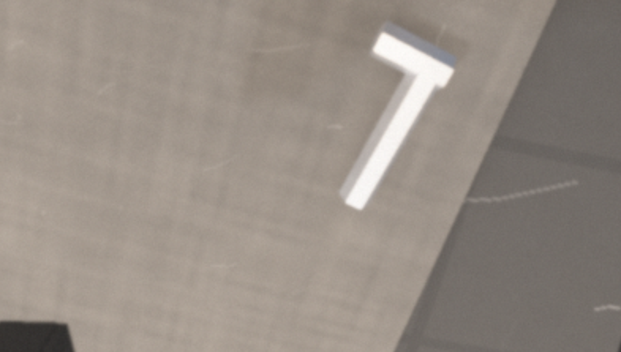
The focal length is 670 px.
pixel 256,344 distance from viewpoint ... 6.6 in
pixel 572,166 distance from viewpoint ... 5.7 in
pixel 233,106 distance from viewpoint ... 5.6 in
the hex key @ 400,109 distance from viewpoint ... 5.2 in
pixel 174,240 distance from viewpoint ... 6.2 in
pixel 13,95 distance from viewpoint ... 5.7 in
camera depth of pixel 94,155 ... 5.8 in
pixel 476,174 depth estimate ... 5.8 in
